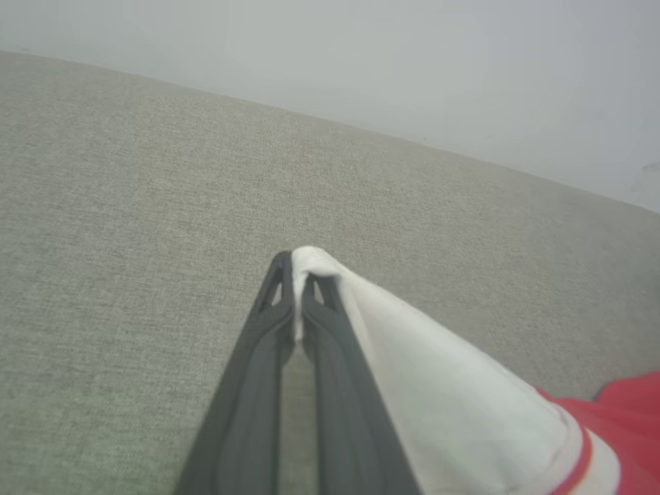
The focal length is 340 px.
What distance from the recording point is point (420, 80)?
1.696ft

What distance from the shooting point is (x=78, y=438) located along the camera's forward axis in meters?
0.11

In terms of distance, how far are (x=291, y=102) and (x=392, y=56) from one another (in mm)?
164

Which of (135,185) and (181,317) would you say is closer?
(181,317)

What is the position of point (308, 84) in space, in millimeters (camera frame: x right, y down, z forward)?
(-34, -249, 505)

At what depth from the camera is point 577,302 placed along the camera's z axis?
256 mm

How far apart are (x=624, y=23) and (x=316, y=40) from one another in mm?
458

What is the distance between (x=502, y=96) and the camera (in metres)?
0.55

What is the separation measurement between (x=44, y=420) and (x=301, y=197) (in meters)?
0.18

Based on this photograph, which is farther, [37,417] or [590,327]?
[590,327]

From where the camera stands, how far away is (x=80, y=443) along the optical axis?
11.2 cm

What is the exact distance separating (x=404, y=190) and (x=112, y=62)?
466 millimetres

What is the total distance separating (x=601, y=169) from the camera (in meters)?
0.66

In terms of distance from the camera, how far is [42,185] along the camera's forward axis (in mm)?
179

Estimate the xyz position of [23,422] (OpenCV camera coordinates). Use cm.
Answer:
(-10.9, 6.3, 11.0)

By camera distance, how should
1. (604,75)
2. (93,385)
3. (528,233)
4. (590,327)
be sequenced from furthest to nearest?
(604,75) → (528,233) → (590,327) → (93,385)

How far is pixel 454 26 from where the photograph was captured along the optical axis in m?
0.47

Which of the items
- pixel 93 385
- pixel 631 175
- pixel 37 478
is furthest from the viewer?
pixel 631 175

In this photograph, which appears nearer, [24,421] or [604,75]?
[24,421]

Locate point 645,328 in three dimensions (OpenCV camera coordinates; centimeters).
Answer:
(24.0, 6.2, 26.1)

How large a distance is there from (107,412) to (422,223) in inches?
8.88

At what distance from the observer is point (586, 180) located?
0.68m

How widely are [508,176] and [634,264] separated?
15.3cm
